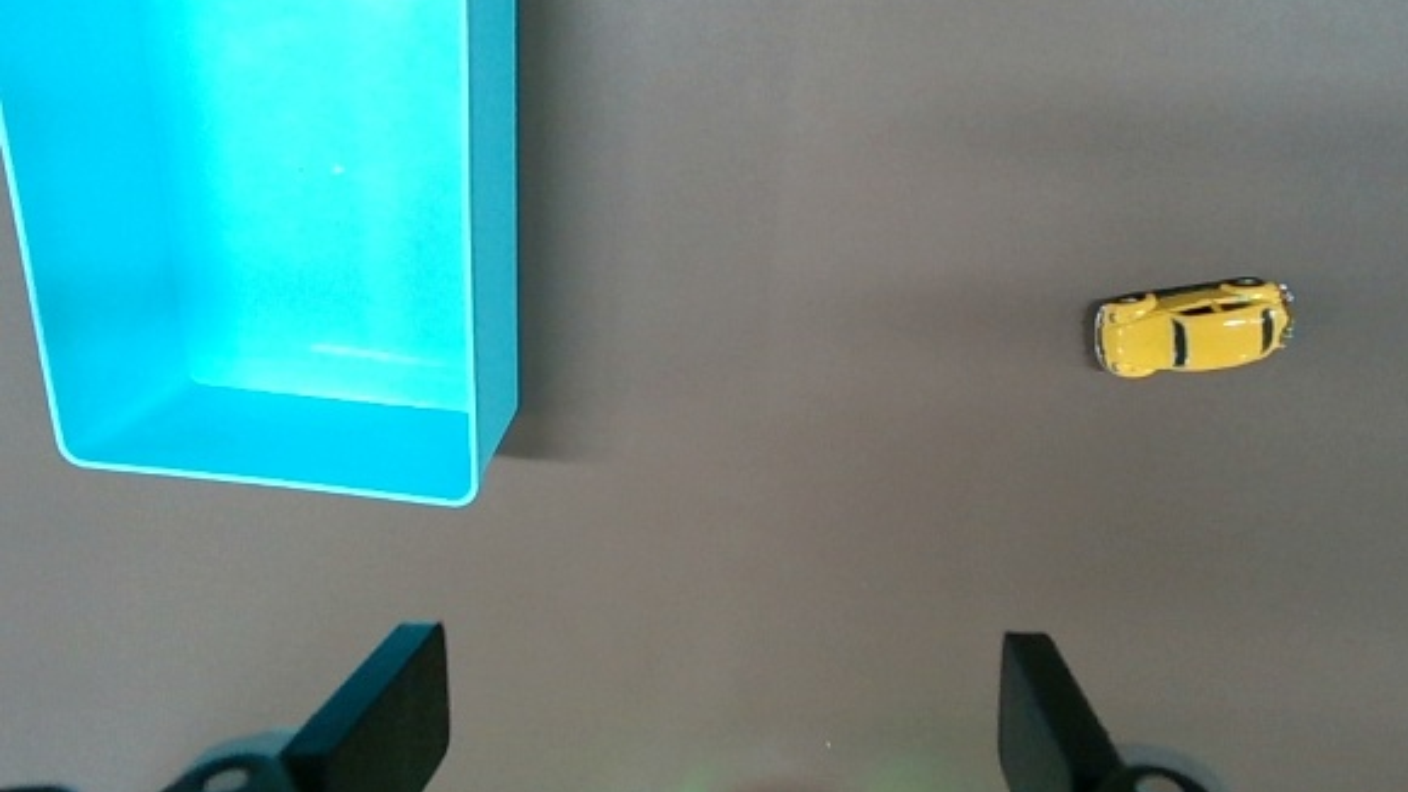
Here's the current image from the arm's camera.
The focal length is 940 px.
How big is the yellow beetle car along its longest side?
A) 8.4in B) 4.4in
B) 4.4in

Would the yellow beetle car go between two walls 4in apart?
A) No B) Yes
B) Yes

